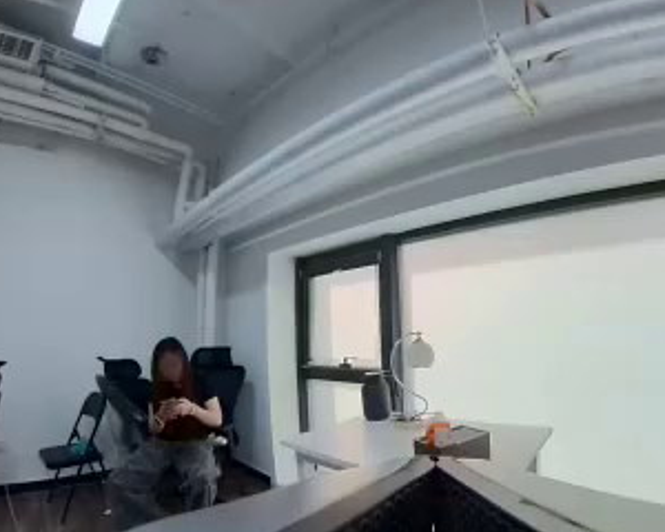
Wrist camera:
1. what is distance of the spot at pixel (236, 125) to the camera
That's 10.5 feet.
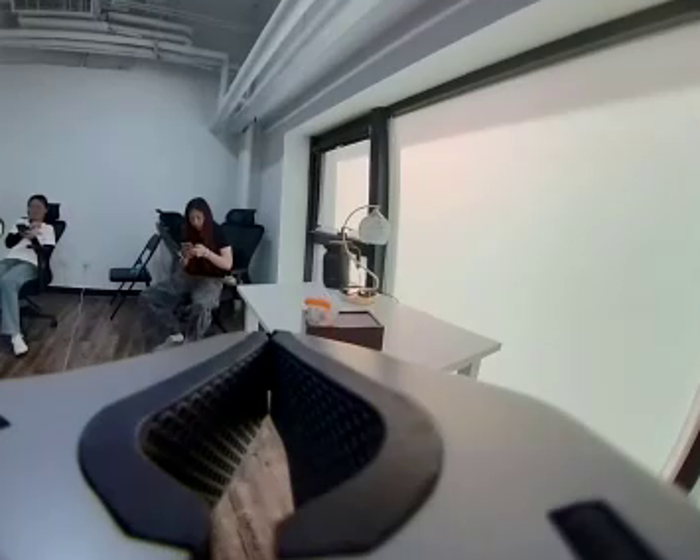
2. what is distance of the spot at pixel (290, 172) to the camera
That's 7.9 feet.
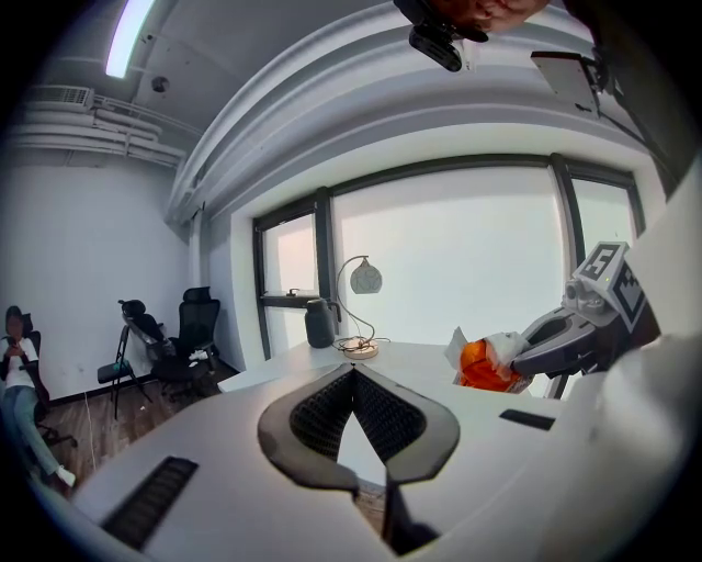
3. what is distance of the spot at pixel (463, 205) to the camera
That's 2.8 feet.
